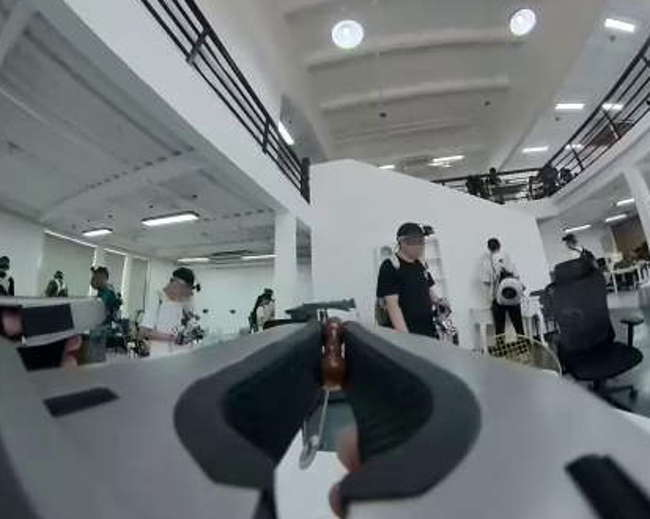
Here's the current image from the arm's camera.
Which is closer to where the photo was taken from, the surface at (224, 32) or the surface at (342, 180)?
the surface at (224, 32)

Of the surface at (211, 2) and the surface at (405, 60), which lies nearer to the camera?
the surface at (211, 2)

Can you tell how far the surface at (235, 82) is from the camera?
around 2.31 m

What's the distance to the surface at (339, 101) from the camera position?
around 6.15 m

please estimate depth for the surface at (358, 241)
around 4.24 m

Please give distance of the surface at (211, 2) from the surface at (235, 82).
around 1.34 m

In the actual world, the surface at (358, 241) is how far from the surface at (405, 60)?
around 5.11 m

